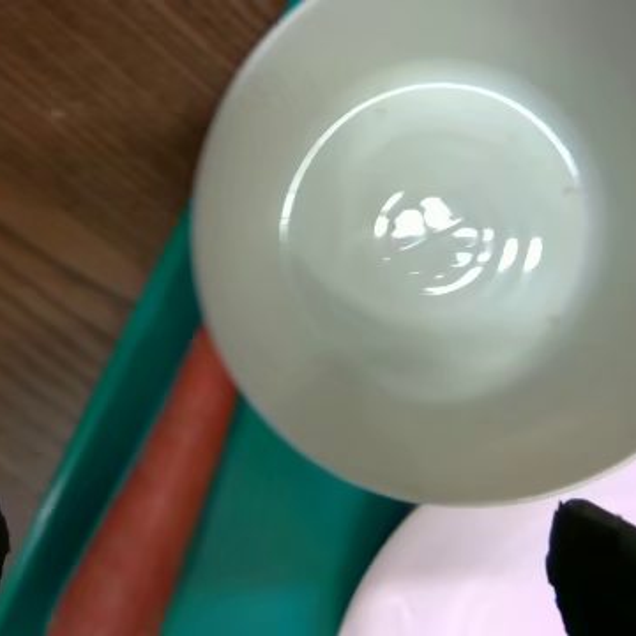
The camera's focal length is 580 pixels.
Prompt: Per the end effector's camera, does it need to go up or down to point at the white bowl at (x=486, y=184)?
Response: up

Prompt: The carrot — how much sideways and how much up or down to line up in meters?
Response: left: 0.044, down: 0.067

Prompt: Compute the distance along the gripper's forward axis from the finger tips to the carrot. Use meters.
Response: 0.042

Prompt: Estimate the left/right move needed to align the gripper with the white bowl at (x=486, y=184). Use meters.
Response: right: 0.057

